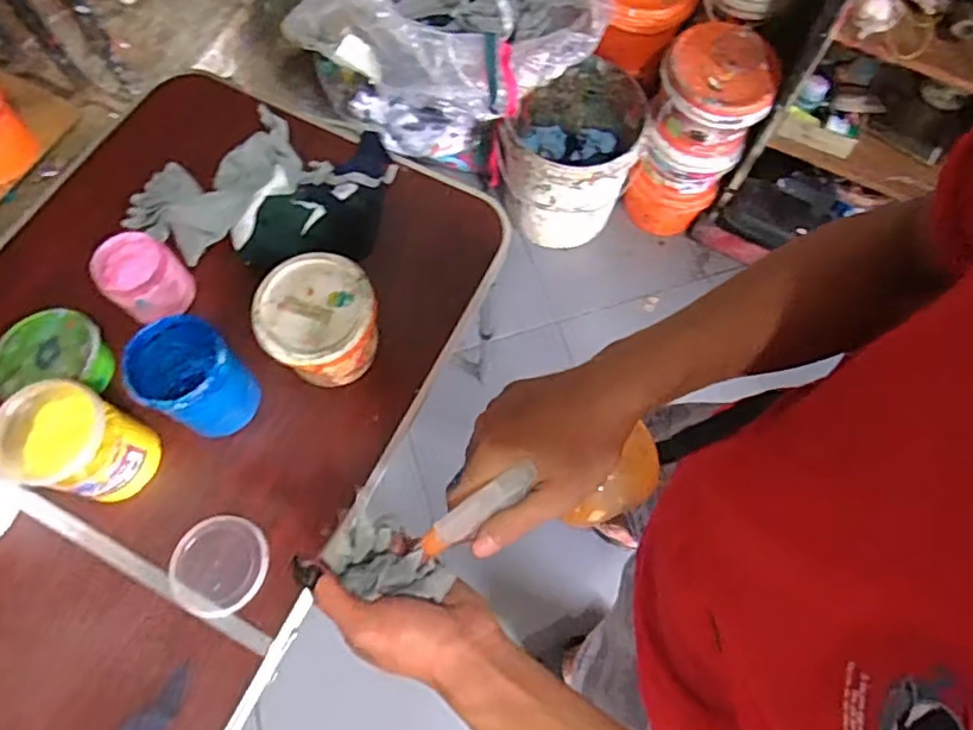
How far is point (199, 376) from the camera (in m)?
0.697
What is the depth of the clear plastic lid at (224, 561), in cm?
73.0
